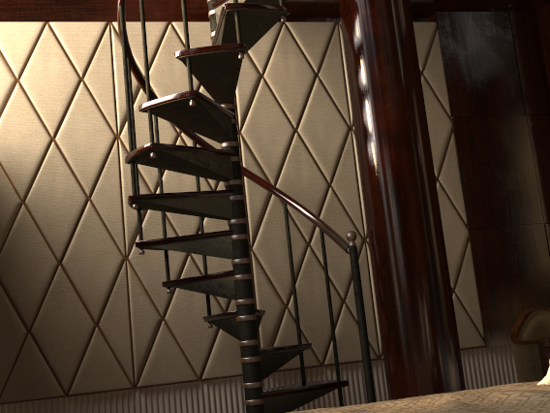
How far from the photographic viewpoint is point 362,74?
140 inches

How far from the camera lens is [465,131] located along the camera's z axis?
15.2 ft

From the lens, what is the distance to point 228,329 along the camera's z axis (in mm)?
3718

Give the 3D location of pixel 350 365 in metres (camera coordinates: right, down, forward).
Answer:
(0.37, 0.77, 4.27)

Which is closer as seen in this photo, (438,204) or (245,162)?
(438,204)

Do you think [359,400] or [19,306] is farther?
[359,400]

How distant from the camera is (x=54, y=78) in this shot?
13.4ft

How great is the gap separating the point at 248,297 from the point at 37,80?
149cm

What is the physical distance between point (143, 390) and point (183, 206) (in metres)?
0.96

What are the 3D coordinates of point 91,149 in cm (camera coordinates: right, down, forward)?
(-87, -27, 408)

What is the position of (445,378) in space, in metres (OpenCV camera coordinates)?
(0.66, 0.66, 3.36)

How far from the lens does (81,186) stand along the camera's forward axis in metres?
4.05

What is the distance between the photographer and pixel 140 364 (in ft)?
13.1

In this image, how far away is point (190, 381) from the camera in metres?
4.04

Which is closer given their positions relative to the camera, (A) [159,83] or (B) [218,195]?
(B) [218,195]

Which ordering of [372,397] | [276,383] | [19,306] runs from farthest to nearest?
1. [276,383]
2. [19,306]
3. [372,397]

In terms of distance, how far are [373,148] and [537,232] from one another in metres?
1.57

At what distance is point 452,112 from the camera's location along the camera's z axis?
464 centimetres

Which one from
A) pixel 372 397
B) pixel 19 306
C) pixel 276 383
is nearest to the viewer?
pixel 372 397

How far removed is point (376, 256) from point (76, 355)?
144 cm

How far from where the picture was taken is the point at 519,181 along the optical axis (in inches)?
184

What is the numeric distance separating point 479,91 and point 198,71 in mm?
1920

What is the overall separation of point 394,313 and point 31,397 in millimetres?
1650
